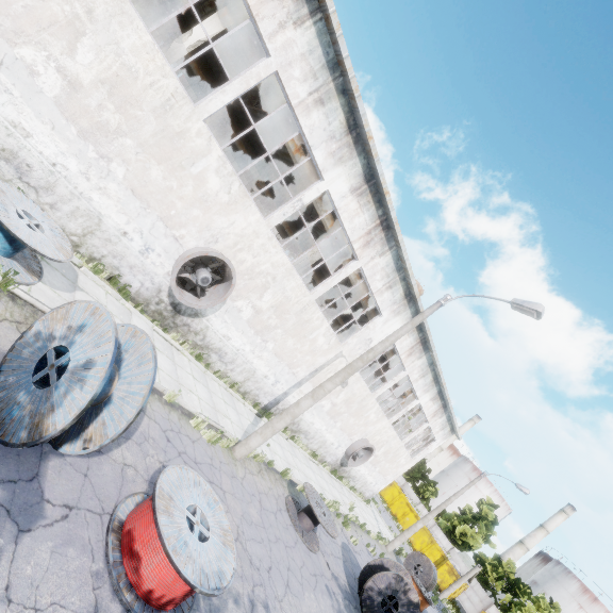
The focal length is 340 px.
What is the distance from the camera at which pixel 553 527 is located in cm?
6273

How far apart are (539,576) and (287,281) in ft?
262

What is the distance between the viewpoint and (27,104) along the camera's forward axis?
7.93 m

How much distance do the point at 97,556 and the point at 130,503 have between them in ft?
3.57

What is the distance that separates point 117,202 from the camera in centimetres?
984

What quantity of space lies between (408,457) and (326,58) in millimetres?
28572

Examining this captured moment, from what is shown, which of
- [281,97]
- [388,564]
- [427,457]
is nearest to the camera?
[388,564]

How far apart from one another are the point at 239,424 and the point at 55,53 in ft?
41.0

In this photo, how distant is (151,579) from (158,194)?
366 inches

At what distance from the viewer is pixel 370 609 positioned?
40.0 feet

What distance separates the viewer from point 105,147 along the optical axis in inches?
355

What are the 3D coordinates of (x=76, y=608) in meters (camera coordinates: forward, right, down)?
(4.11, -2.78, 3.63)

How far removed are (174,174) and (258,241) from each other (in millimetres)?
3587

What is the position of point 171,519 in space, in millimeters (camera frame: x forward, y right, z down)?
(5179, -2046, 3230)

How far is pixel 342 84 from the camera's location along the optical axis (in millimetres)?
10822

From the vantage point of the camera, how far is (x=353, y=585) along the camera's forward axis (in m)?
13.5

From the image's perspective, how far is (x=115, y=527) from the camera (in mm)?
5278

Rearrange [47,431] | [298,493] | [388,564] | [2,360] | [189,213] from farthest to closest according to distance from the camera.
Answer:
[298,493] > [388,564] > [189,213] > [2,360] > [47,431]

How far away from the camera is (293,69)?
32.8 ft

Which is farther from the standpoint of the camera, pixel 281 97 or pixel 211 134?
pixel 281 97

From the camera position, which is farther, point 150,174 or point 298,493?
point 298,493

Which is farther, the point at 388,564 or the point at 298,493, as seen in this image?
the point at 298,493

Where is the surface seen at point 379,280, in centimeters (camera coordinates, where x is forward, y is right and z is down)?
(1627, 346, -126)
